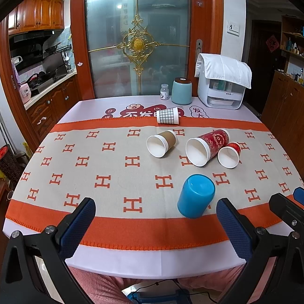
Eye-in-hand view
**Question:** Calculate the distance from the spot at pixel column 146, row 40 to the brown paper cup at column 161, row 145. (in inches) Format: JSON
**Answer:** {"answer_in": 26.0}

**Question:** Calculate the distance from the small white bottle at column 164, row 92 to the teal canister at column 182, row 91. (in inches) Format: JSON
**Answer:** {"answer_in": 4.4}

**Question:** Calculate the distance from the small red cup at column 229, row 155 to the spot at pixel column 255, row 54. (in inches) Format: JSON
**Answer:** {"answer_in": 128.5}

